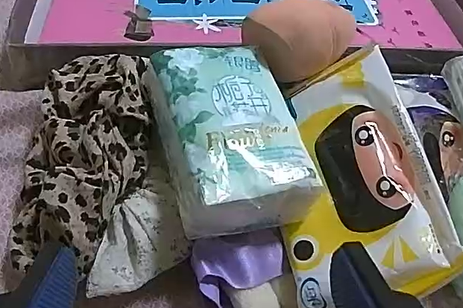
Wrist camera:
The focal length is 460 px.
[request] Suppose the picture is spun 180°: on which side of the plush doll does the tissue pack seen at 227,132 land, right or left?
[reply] right
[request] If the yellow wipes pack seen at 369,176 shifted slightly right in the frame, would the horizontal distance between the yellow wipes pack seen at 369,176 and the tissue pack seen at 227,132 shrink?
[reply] no
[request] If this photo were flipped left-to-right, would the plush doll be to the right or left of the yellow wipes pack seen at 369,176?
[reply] right
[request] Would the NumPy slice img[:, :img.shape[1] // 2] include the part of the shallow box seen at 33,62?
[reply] yes
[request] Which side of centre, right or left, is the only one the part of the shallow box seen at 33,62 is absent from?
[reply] right
